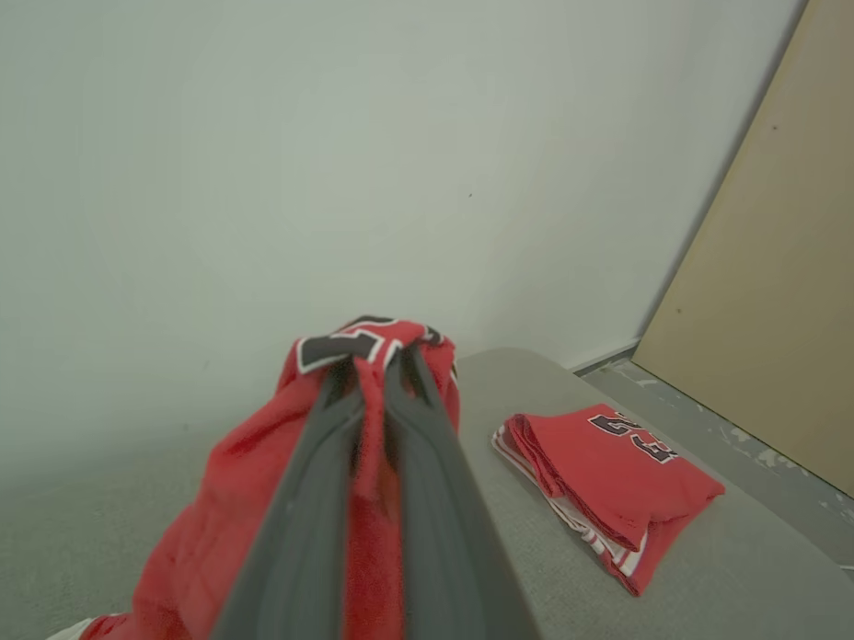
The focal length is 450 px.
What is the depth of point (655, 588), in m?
0.362
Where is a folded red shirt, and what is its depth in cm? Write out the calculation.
Pixel: (609, 474)
Opposite edges: (522, 414), (676, 538)
Apparent size = √((676 - 522)² + (538 - 414)²) = 198 px
Physical size ≈ 18.1 cm
Distance from the camera = focal length · physical size / apparent size = 450 · 18.1 / 198 = 41.1 cm
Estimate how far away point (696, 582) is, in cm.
37.5
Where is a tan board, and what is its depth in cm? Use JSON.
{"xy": [837, 300], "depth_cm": 100.5}
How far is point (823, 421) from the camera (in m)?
1.068
